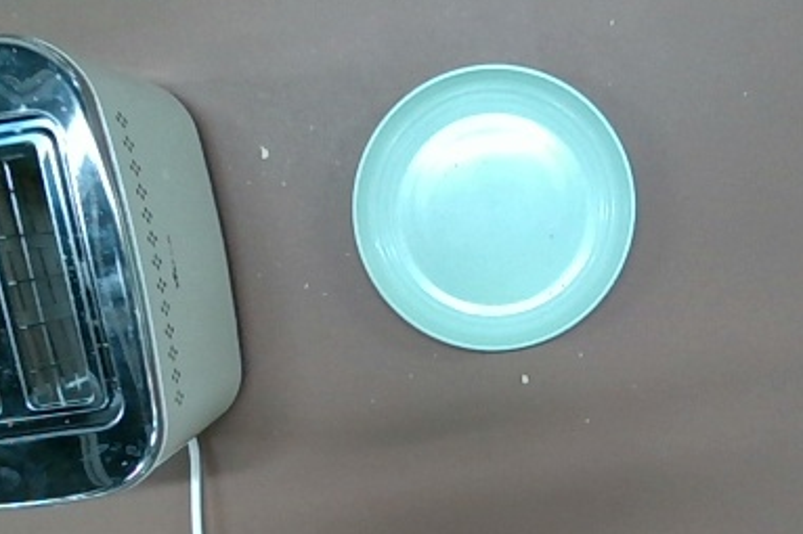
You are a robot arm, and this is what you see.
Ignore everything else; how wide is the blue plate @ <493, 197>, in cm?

Somewhere near 19.8 cm.

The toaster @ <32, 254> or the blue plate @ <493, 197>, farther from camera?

Farther: the blue plate

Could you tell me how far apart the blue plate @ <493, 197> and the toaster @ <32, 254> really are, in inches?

It's about 11.9 in.

